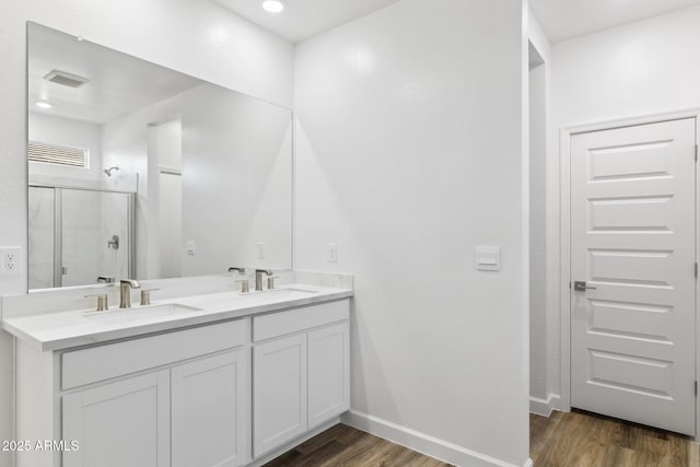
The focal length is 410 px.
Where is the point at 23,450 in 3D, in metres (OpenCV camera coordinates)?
(-1.29, 0.86, 1.62)

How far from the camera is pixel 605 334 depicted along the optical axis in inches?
111

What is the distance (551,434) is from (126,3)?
3.44m

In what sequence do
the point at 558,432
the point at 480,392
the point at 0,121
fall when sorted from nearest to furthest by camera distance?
the point at 0,121 → the point at 480,392 → the point at 558,432

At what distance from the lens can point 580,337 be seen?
2902 millimetres

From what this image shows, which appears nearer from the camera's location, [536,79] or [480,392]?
[480,392]

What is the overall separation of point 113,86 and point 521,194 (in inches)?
83.5

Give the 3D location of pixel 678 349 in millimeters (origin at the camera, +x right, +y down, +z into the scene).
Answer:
(2062, 727, 2562)

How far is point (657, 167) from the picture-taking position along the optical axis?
261 cm

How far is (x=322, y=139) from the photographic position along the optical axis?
2.85 metres

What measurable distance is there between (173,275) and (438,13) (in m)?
2.11

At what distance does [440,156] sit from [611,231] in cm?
142

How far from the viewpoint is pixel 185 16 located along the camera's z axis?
7.61ft

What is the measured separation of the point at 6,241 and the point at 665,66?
12.1ft

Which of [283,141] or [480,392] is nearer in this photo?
[480,392]

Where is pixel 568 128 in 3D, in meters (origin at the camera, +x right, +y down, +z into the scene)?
(1.56, -0.75, 2.92)

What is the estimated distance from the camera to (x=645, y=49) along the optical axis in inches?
103

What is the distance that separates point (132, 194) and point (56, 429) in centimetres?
116

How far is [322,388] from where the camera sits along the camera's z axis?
2434 mm

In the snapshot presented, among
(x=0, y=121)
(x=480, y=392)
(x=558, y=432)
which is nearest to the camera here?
(x=0, y=121)

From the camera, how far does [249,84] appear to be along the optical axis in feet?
8.92

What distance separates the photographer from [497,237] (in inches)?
83.1
